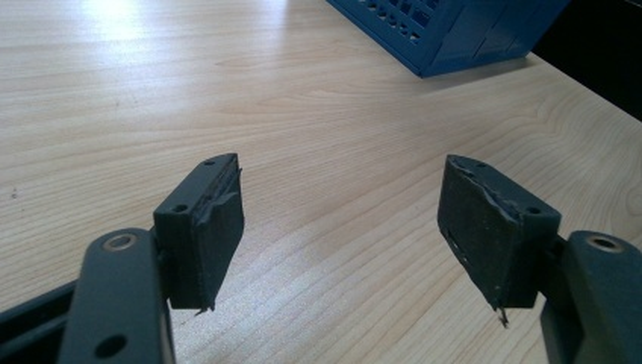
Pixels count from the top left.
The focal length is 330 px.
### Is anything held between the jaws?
No, there is nothing between the jaws.

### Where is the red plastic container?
It's blue, at the top right.

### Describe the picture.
Two dark gripper jaws are open above a light wood-grain surface, with part of a blue plastic crate near the top right.

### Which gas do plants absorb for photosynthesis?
Carbon dioxide

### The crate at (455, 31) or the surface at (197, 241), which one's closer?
The surface at (197, 241).

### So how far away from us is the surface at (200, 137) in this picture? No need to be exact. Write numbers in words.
Two hundred ten millimetres.

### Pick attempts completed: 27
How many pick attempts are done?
27 pick attempts

